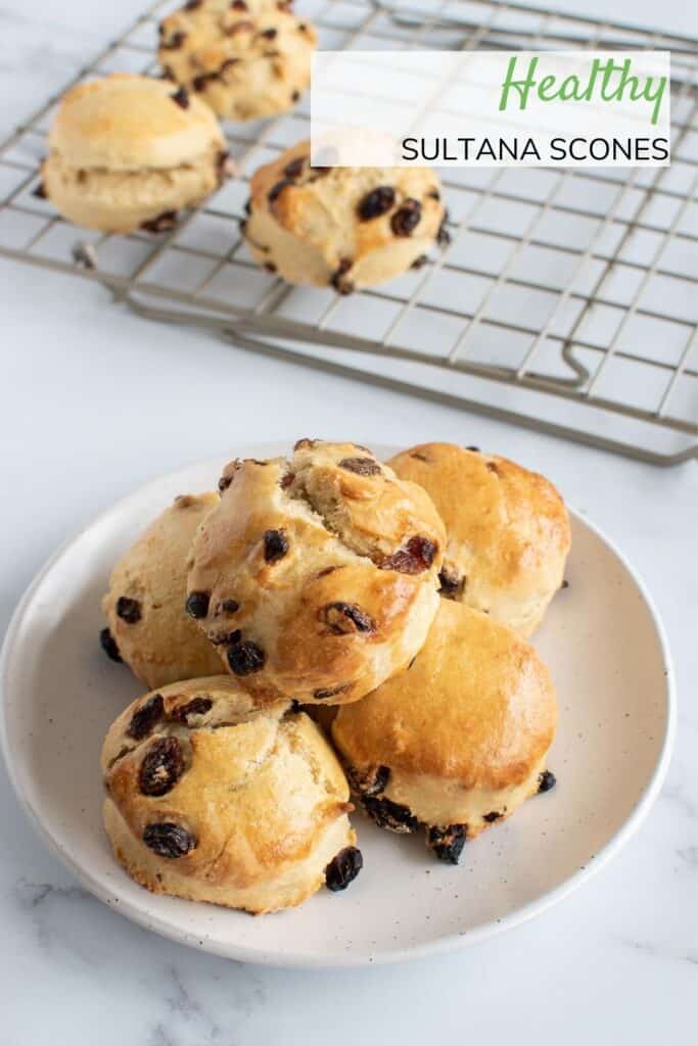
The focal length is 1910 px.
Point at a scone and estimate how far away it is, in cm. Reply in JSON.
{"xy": [317, 573], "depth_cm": 47.8}
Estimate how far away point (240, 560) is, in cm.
48.3
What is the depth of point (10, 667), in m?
0.525
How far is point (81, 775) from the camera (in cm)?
50.4
